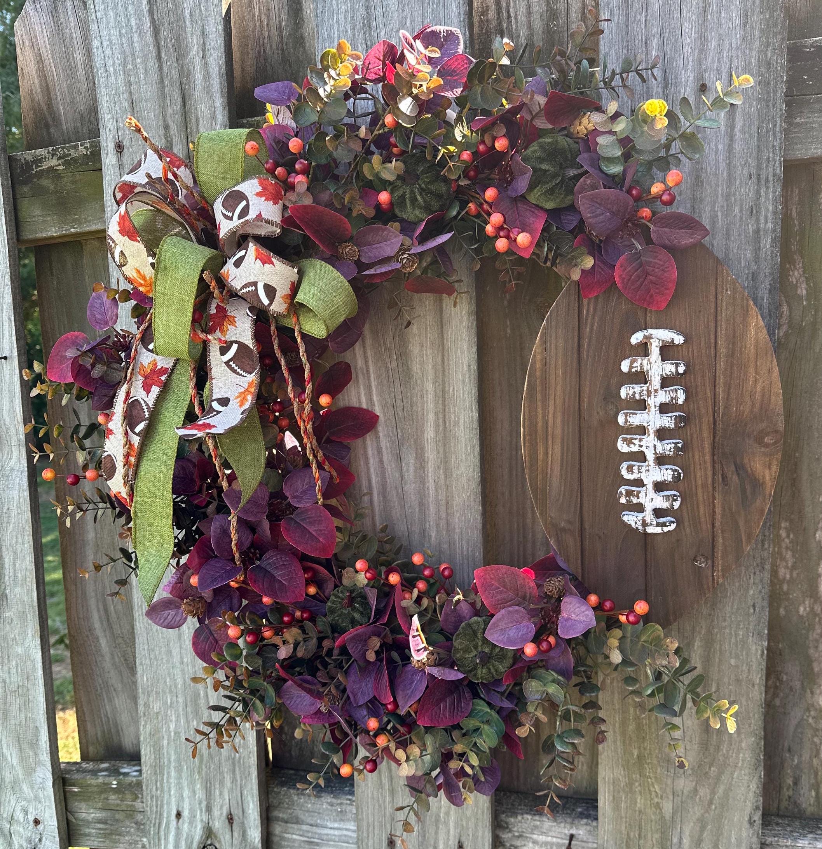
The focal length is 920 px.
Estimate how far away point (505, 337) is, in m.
0.863
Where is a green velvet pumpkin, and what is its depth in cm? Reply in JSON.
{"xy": [551, 171], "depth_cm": 73.9}
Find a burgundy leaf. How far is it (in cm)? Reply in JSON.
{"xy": [321, 225], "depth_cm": 74.3}
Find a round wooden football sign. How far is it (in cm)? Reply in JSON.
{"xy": [655, 436], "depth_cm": 76.1}
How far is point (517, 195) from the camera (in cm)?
74.3
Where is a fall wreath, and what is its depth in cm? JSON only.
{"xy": [283, 423], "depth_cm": 80.4}
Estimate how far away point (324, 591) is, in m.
0.819
